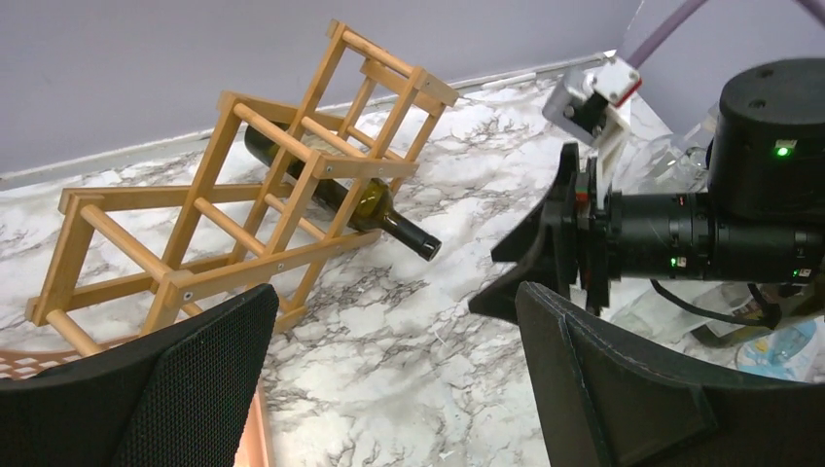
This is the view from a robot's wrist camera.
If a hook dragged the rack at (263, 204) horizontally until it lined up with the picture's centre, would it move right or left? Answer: right
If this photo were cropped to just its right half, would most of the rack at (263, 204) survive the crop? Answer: no
